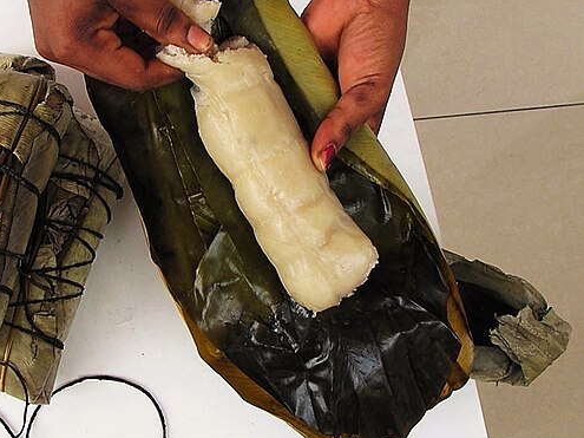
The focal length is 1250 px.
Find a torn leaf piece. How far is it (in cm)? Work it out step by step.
Position in the image: (507, 324)
Endpoints: (450, 252), (540, 373)
Span in the image = sqrt((540 - 450)**2 + (373 - 252)**2) = 151 px
Real span ~ 10.2 cm
Depth = focal length * real span / span in the image = 1250 * 10.2 / 151 = 84.4 cm
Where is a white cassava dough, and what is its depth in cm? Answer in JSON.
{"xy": [270, 167], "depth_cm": 74.8}
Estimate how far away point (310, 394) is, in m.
0.796
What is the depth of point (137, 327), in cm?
89.7
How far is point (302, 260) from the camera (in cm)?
74.8
